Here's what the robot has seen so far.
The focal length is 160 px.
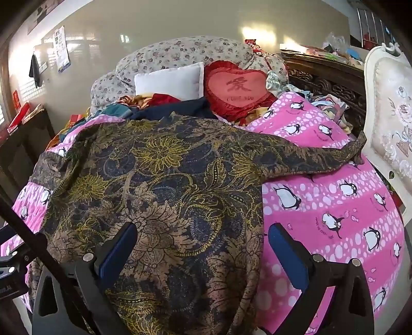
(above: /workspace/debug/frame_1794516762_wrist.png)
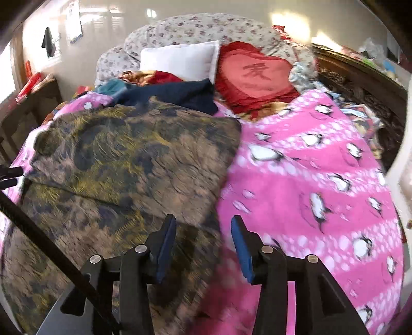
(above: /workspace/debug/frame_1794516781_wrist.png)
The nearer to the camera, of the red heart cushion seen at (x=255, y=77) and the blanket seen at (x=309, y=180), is the blanket.
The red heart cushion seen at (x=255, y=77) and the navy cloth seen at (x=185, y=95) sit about 40 cm from each other.
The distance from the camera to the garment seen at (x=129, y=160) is 19 cm.
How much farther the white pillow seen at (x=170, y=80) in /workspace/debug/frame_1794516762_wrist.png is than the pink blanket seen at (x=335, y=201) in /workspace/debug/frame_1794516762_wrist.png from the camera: 47 cm.
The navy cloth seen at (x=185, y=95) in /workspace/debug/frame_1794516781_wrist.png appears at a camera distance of 33 cm.
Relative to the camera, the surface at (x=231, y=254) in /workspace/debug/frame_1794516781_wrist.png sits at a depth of 15 cm.
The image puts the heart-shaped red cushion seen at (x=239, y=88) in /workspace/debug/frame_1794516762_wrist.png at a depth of 69 cm.
